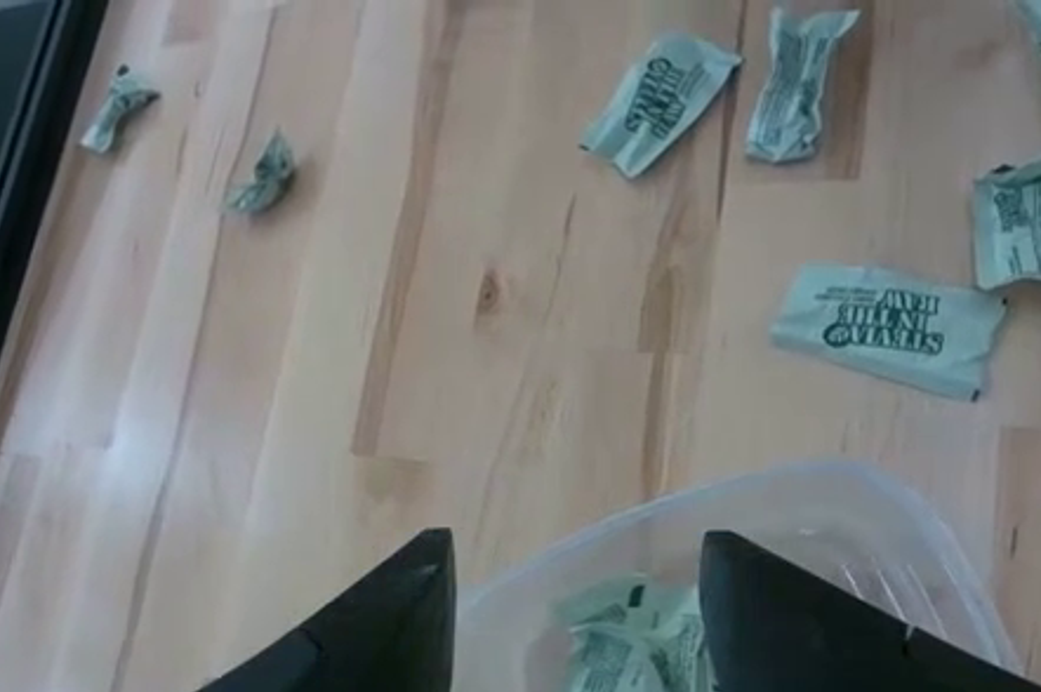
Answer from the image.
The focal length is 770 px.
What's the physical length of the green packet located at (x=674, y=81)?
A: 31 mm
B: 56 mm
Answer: B: 56 mm
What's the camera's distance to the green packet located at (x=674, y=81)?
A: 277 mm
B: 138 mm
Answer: A: 277 mm
